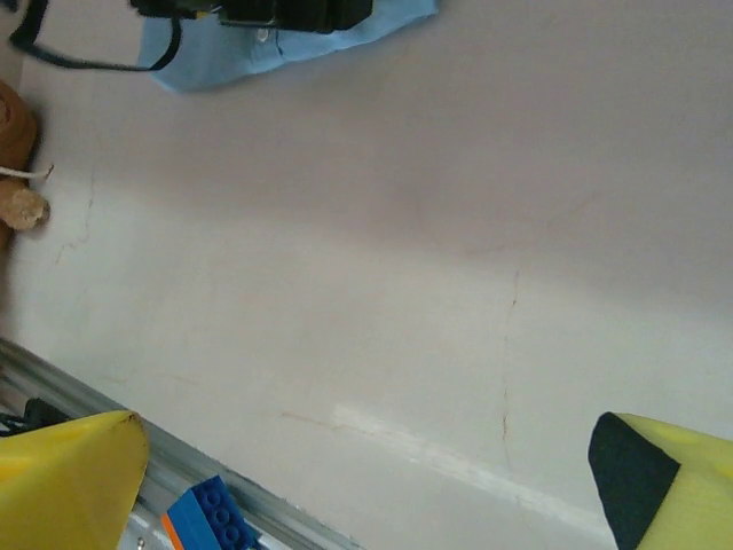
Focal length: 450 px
(1) what depth is pixel (x=214, y=212) at
Solution: 398 mm
(2) Identify the one closer to the camera: pixel (x=283, y=417) or pixel (x=569, y=41).
Solution: pixel (x=569, y=41)
(3) From the camera's viewpoint, is pixel (x=402, y=148) closer in than pixel (x=231, y=234)?
Solution: yes
(4) Find the distance between pixel (x=241, y=397) and the camera.
Solution: 375 mm
